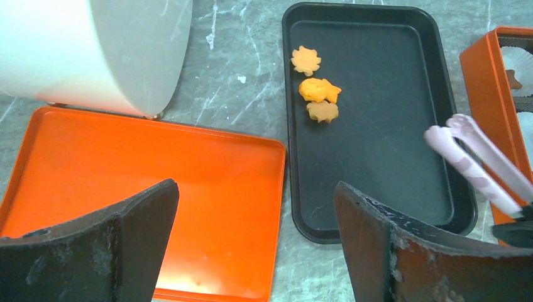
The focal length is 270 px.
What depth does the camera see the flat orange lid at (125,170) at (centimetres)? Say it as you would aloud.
thirty-four centimetres
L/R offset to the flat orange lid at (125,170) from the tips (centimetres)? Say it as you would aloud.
left seventeen centimetres
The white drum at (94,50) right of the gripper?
no
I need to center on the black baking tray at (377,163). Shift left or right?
right
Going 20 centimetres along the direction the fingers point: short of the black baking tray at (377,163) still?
no
